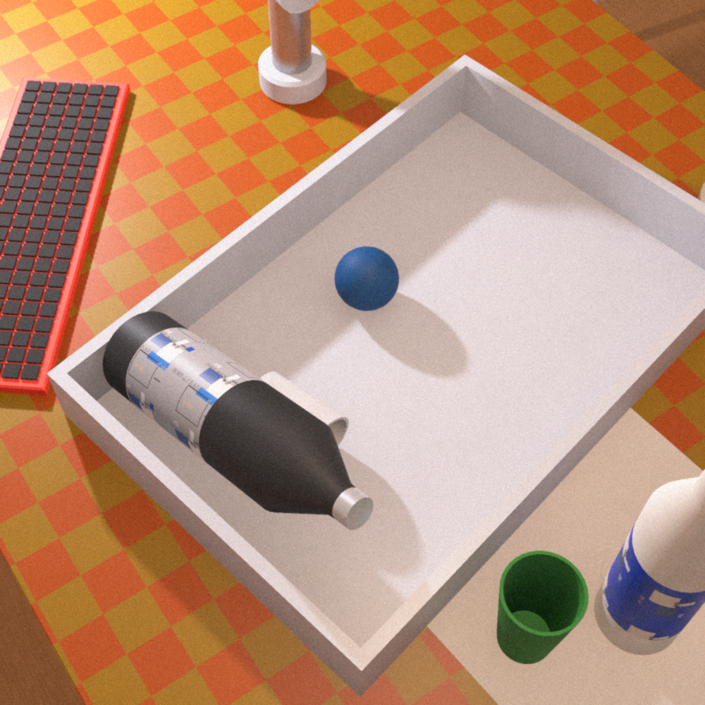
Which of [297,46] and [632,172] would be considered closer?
[632,172]

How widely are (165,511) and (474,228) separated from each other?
1.511 ft

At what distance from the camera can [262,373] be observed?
1.080 meters

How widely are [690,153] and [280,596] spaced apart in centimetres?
73.0

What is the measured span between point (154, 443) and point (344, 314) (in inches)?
9.41

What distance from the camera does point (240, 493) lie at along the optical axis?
3.303 ft

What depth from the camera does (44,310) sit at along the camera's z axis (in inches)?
43.42

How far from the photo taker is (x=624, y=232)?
1184mm

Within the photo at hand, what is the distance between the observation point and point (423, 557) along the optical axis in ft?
3.192

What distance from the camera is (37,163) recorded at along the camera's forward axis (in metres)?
1.217

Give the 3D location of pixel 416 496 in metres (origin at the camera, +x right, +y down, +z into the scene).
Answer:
(0.060, 0.135, 1.006)

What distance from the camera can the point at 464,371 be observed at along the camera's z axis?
1.083m

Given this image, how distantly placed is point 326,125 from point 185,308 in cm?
32.6

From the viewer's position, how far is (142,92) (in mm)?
1303

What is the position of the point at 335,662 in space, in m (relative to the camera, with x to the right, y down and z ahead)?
(-0.014, 0.257, 0.889)

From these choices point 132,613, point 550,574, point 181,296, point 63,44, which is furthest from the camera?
point 63,44
